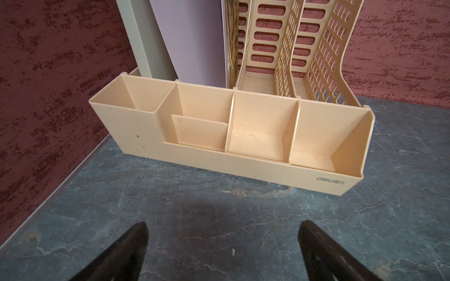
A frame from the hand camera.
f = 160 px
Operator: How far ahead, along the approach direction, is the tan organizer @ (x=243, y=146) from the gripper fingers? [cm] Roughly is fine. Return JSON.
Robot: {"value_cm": 14}
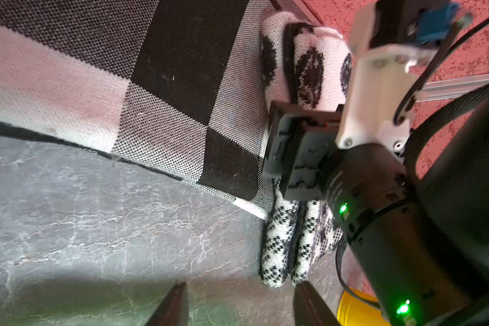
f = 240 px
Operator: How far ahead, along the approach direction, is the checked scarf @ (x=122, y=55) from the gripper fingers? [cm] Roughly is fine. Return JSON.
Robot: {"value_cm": 13}
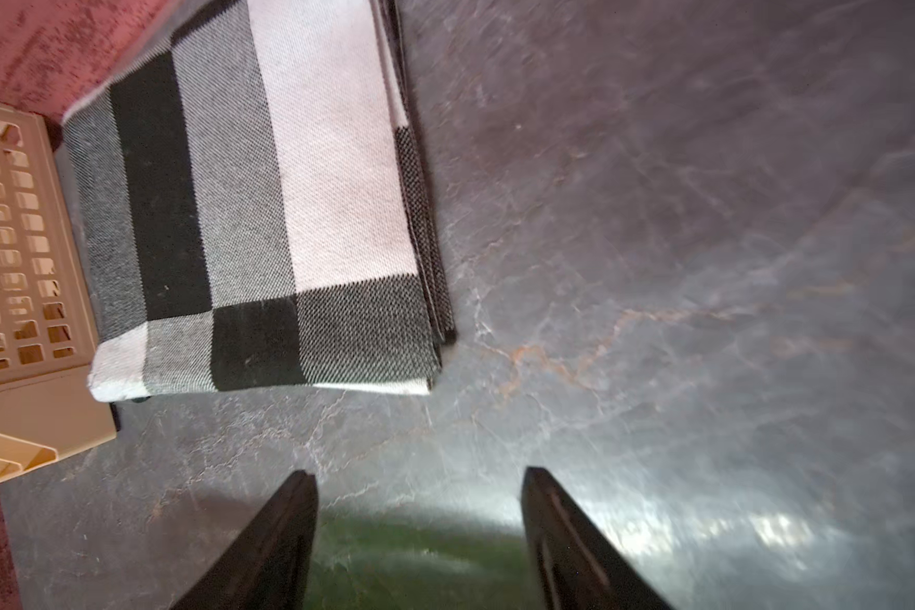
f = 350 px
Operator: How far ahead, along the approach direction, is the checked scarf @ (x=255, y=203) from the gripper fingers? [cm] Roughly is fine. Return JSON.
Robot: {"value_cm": 16}
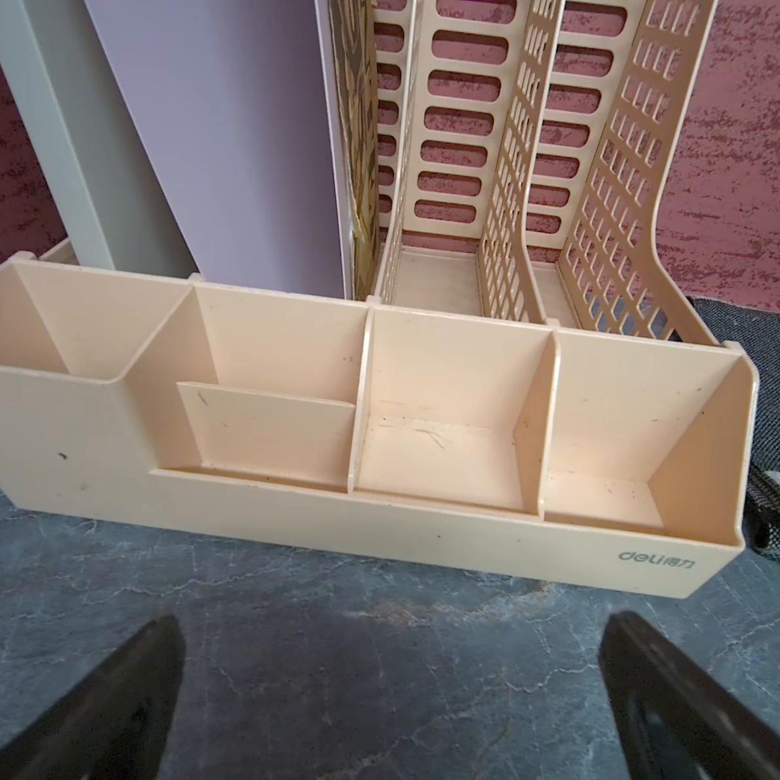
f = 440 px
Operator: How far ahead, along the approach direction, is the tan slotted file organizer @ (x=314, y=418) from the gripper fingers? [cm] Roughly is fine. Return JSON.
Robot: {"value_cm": 10}
